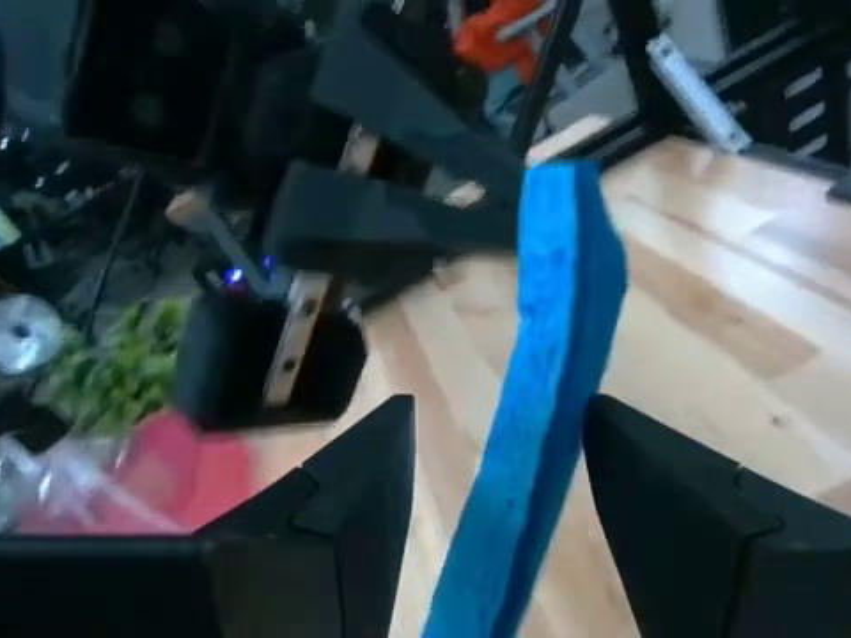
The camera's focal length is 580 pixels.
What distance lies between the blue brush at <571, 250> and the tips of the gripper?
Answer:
36 mm
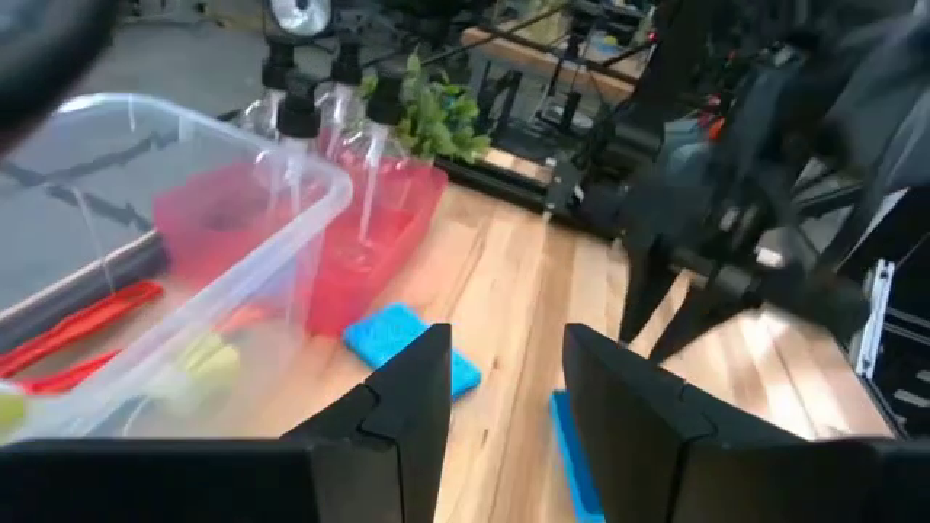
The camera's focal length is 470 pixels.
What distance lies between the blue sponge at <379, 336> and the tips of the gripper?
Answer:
298 mm
